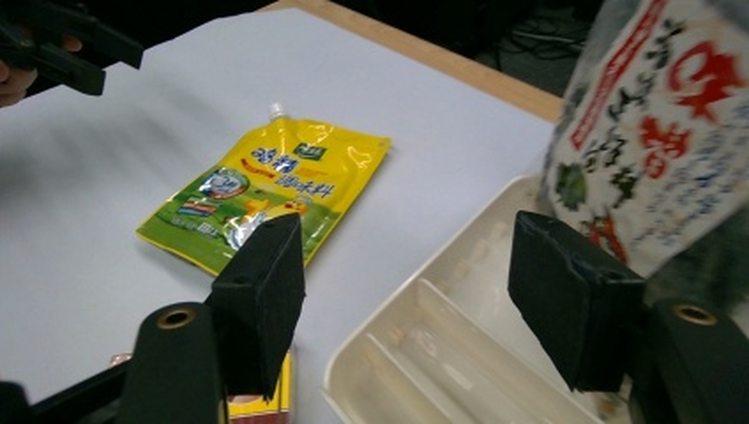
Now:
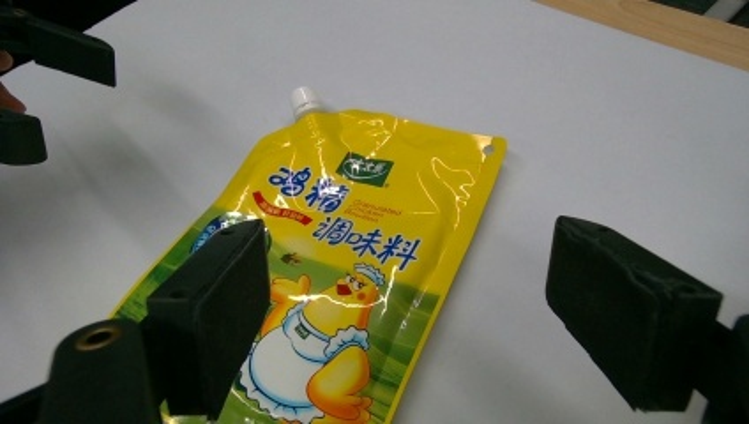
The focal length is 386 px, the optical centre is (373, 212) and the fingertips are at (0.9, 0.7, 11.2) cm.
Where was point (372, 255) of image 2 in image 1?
[307, 192]
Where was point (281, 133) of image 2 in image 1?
[261, 128]
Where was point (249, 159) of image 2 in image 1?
[240, 141]
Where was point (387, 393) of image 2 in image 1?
[305, 253]
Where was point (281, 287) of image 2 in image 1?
[253, 203]
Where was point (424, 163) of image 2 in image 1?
[344, 150]
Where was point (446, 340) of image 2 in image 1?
[342, 236]
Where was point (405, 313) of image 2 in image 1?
[321, 221]
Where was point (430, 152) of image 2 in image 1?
[348, 144]
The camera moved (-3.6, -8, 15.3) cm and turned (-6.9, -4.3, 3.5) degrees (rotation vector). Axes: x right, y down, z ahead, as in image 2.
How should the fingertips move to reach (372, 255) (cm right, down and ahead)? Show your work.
Same point in image 1: (307, 192)
Lens distortion: small
Without the rotation = (307, 192) rotated by (6.9, 4.3, -3.5) degrees = (333, 149)
Disparity in y = 149 - 255 = -106 px
Pixels from centre = 149 - 212 = -63 px
Depth = (focal length * move down - pixels from centre * move ahead) / disparity = (386 * (-8) - (-63) * 15.3) / (-106) = (-3088 - (-963.9)) / (-106) = -2124.1 / (-106) = 20.0 cm
Right of the camera = (x - centre x) * depth / focal length = (372 - 373) * 20.0 / 386 = -0.1 cm
Down from the camera = (y - centre y) * depth / focal length = (255 - 212) * 20.0 / 386 = 2.2 cm
From the fingertips = (right, down, depth) - fingertips = (-0.1, 2.2, 20.0) - (0.9, 0.7, 11.2) = (-1.0, 1.5, 8.8) cm
Between the fingers? no
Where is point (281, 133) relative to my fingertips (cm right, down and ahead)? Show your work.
Same point in image 1: (261, 128)
Lens distortion: small
Without the rotation = (261, 128) rotated by (6.9, 4.3, -3.5) degrees = (282, 86)
Disparity in y = 86 - 133 = -47 px
Pixels from centre = 86 - 212 = -126 px
Depth = (focal length * move down - pixels from centre * move ahead) / disparity = (386 * (-8) - (-126) * 15.3) / (-47) = (-3088 - (-1927.8)) / (-47) = -1160.2 / (-47) = 24.7 cm
Right of the camera = (x - centre x) * depth / focal length = (281 - 373) * 24.7 / 386 = -5.9 cm
Down from the camera = (y - centre y) * depth / focal length = (133 - 212) * 24.7 / 386 = -5.1 cm
From the fingertips = (right, down, depth) - fingertips = (-5.9, -5.1, 24.7) - (0.9, 0.7, 11.2) = (-6.8, -5.8, 13.5) cm
Between the fingers? no
